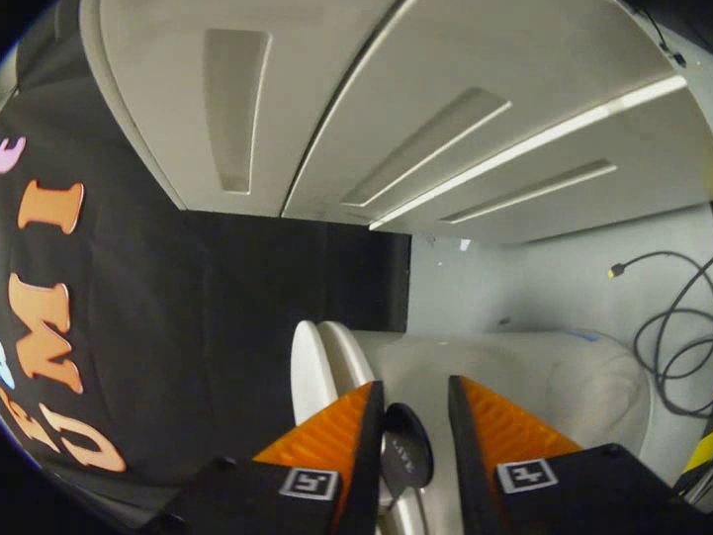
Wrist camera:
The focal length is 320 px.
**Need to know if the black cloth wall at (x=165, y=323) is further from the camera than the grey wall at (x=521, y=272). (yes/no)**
Yes.

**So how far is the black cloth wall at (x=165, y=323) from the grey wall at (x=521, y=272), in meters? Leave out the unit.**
1.003

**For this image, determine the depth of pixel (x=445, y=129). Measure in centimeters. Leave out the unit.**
15.1

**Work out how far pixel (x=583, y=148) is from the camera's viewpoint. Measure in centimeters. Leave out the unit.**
13.7

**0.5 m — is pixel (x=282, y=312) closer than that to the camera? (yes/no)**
No.

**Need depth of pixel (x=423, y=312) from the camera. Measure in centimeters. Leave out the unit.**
104.8

